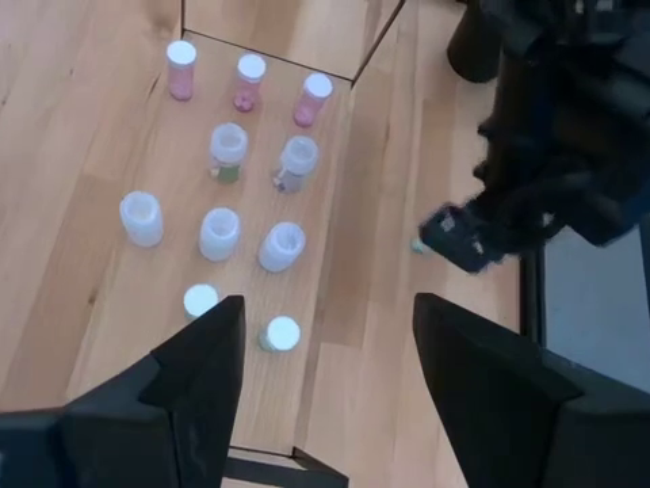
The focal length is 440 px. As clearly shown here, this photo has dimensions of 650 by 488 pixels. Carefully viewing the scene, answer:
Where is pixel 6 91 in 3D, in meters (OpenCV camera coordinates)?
(-0.338, -0.162, 0.439)

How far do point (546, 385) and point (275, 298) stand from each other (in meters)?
0.36

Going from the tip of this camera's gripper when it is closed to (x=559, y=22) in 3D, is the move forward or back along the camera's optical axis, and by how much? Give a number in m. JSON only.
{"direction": "forward", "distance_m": 0.133}

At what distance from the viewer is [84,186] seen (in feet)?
1.43

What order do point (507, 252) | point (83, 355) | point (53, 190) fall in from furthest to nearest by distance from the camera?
point (53, 190) > point (83, 355) > point (507, 252)

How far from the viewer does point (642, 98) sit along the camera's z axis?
0.736 ft

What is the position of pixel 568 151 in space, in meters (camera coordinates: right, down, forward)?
(0.142, -0.055, 0.271)

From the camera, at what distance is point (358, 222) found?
51.9 cm

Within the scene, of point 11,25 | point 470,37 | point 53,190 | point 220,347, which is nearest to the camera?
point 220,347

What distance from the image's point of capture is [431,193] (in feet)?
1.85

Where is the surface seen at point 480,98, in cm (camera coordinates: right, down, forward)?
(21.5, -20.3, 63.4)

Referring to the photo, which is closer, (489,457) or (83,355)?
(489,457)

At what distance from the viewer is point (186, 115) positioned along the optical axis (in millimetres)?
447

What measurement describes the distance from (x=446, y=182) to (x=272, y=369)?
32.8 cm

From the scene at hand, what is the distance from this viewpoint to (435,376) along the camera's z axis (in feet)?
0.32

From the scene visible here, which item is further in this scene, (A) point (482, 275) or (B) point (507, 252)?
(A) point (482, 275)

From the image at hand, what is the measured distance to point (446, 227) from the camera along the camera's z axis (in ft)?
1.10

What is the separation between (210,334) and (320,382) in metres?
0.39

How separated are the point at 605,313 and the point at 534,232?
1.72 metres

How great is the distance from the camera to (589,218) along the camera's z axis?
27.2cm

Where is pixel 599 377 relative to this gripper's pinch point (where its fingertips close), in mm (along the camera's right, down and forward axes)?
(41, 2, -38)

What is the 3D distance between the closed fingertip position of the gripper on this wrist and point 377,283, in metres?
0.40

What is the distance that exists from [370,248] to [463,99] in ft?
0.89

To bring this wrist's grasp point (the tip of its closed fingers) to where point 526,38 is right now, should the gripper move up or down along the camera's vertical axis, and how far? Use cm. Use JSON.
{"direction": "up", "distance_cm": 13.9}

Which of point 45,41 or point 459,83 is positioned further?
point 459,83

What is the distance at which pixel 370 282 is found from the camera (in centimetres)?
50.2

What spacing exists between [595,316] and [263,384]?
5.678ft
